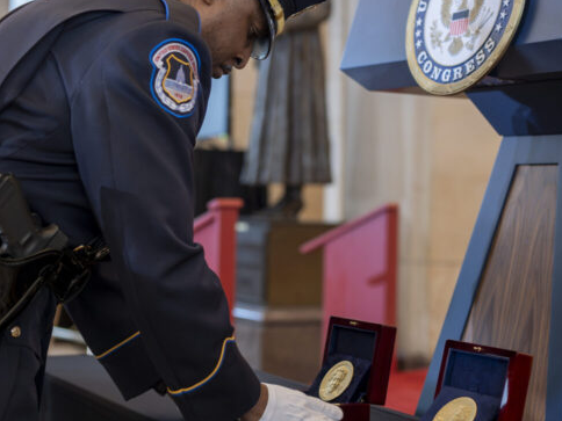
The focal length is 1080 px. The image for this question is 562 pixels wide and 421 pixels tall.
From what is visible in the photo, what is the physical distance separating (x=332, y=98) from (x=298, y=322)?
5.56 m

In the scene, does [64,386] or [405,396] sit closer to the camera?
[64,386]

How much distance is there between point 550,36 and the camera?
1.53 metres

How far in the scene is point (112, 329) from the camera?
163 centimetres

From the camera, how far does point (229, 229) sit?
531 centimetres

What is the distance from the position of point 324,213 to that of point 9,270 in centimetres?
862

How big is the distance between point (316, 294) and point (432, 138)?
1235 mm

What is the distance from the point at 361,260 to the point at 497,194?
3.50 m

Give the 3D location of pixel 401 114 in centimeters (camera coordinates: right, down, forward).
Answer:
(63, -51, 574)

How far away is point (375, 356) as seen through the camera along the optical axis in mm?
1602

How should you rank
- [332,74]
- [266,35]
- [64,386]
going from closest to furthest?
[266,35] → [64,386] → [332,74]

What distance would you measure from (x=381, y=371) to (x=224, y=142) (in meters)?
6.74

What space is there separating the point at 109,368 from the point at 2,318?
12.3 inches

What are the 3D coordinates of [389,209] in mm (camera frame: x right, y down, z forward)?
(516, -6, 5166)

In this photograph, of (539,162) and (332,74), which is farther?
(332,74)

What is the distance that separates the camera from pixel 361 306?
5276 mm

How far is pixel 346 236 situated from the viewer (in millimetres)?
5422

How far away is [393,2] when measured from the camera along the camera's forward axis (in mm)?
1918

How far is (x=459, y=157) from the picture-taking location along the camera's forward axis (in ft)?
18.8

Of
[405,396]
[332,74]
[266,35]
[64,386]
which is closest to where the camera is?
[266,35]

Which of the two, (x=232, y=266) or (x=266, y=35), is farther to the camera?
(x=232, y=266)

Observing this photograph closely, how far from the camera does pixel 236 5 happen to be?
156cm

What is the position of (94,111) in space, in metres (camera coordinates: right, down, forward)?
(-0.23, -0.12, 1.34)
